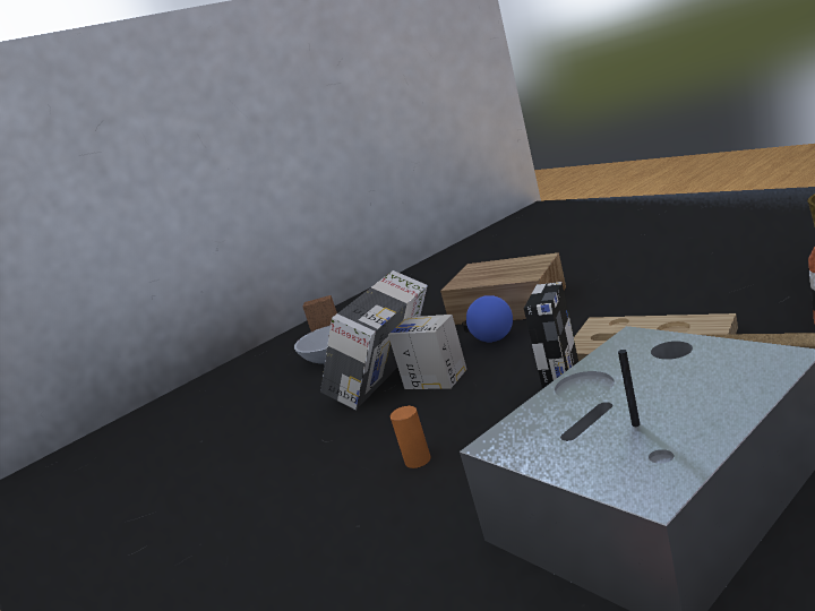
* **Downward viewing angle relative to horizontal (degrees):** 18 degrees
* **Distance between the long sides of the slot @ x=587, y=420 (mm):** 11 mm
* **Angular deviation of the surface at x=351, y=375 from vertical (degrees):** 0 degrees
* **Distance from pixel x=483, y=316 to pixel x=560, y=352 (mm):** 181 mm
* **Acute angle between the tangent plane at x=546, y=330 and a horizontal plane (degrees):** 90 degrees
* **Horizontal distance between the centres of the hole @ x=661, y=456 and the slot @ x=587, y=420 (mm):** 65 mm
